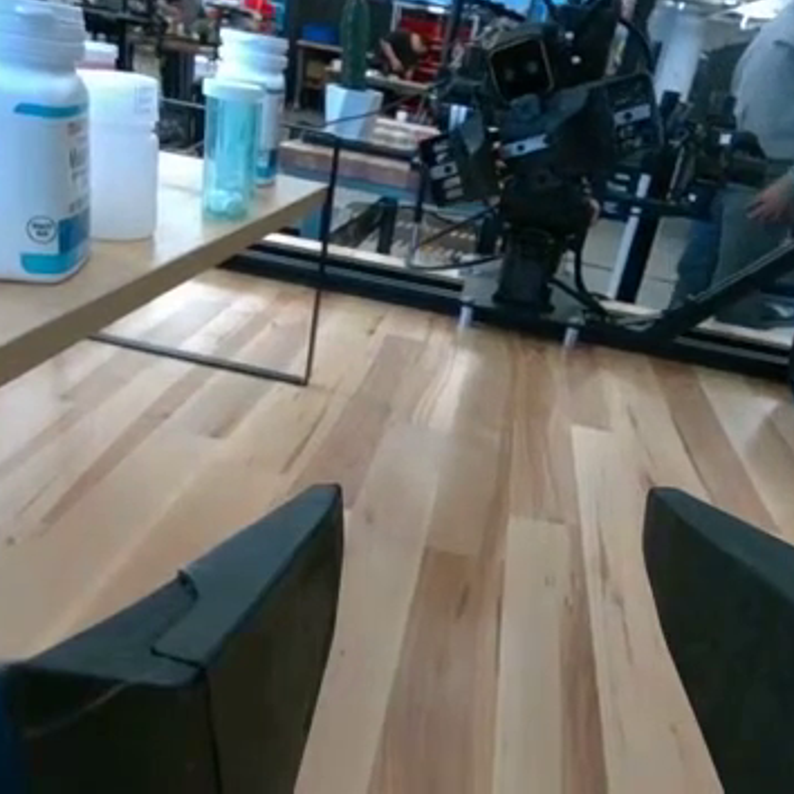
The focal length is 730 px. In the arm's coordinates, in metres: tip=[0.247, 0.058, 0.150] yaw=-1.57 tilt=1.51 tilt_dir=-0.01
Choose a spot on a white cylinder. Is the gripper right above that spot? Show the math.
White cylinder: pixel (5, 86)
Going straight down, the gripper lands: below the image
Gap right in the image ≈ -0.142 m
Gap up in the image ≈ 0.128 m
Image right, in the arm's axes = (cos(yaw), sin(yaw)) = (cos(-1.57), sin(-1.57)) = (0.001, -1.000)
Image up, in the arm's axes = (-sin(yaw), cos(yaw)) = (1.000, 0.001)
Move = gap right × image right + gap up × image up = -0.142 × (0.001, -1.000) + 0.128 × (1.000, 0.001) = (0.128, 0.142) m
Target = tip + move = (0.247, 0.058) + (0.128, 0.142) = (0.375, 0.200) m
Length of the move = √(0.128² + 0.142²) = 0.191 m
Lined up (within 0.02 m)? 0.191 ≥ 0.02, so no
